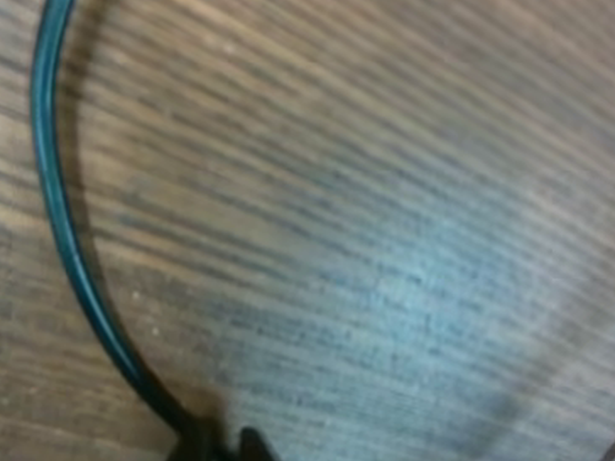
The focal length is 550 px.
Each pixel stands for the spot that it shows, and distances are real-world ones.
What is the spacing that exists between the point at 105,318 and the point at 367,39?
0.199ft

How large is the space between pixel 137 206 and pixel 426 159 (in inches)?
1.99

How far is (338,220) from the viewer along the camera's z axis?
0.096 m

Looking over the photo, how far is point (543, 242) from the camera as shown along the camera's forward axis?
11.7 cm

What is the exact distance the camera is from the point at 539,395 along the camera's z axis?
0.129m

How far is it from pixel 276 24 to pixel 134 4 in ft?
0.069

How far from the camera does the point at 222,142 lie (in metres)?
0.085

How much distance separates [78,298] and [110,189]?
1.8cm

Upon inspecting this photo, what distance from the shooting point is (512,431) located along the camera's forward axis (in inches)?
5.08

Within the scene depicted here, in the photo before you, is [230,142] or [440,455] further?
[440,455]

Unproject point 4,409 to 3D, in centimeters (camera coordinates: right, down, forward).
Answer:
(-4.9, 2.9, 8.1)

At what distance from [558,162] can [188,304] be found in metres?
0.075

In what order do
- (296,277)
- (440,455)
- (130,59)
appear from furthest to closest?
1. (440,455)
2. (296,277)
3. (130,59)

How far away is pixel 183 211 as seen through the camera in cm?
8.5

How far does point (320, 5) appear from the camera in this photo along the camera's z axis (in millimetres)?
85

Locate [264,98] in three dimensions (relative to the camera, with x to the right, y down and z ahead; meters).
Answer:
(-0.007, -0.020, 0.085)

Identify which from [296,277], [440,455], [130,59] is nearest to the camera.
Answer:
[130,59]

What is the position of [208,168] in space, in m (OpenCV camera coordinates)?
(-0.016, -0.010, 0.085)

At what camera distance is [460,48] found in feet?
0.319

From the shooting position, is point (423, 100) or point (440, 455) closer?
point (423, 100)

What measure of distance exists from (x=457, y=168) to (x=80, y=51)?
66 mm

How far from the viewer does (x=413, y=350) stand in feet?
0.365
